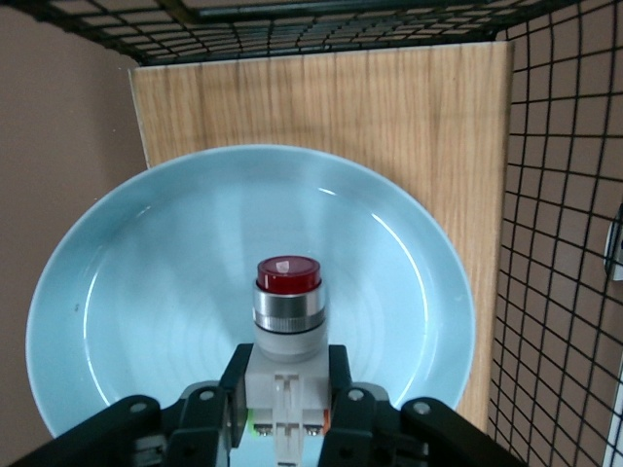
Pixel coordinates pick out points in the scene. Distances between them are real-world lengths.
How much is the distance from the spot at pixel (518,275) to the spot at pixel (150,296)? Answer in a sentence.
Answer:
Going straight from the spot at pixel (518,275) to the spot at pixel (150,296) covers 33.9 cm.
Report the depth value at the spot at pixel (20,426). Answer in a sentence.
Answer:
The camera sees the spot at pixel (20,426) at a depth of 34.7 cm.
Does the spot at pixel (389,66) fall at a range of less than 7 cm from the camera?
Answer:
no
Depth reading at the spot at pixel (18,374)? Answer in a sentence.
Answer:
The z-distance from the camera to the spot at pixel (18,374) is 33.4 cm.
